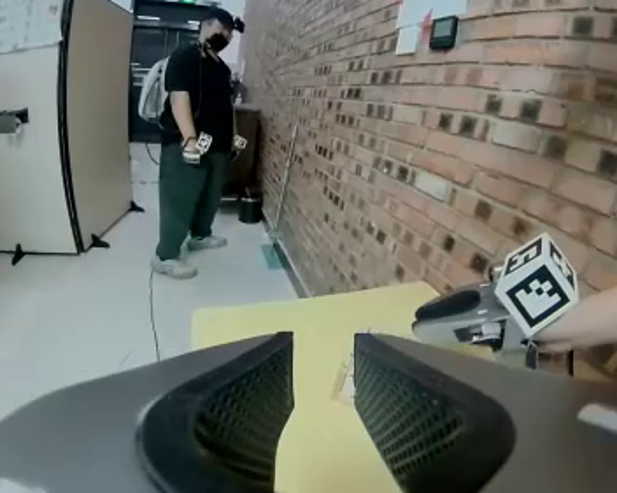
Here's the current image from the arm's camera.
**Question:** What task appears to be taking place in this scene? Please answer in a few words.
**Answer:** Possibly handling a small item on a yellow surface

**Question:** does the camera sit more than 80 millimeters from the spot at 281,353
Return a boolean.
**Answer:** True

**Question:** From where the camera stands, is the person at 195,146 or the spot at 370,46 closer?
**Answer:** spot at 370,46

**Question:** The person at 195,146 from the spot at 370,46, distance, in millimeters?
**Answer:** 1016

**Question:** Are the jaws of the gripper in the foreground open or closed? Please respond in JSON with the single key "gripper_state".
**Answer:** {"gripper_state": "open"}

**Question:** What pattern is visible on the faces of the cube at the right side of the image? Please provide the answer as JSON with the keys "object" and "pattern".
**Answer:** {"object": "cube", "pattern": "black and white square fiducial markers"}

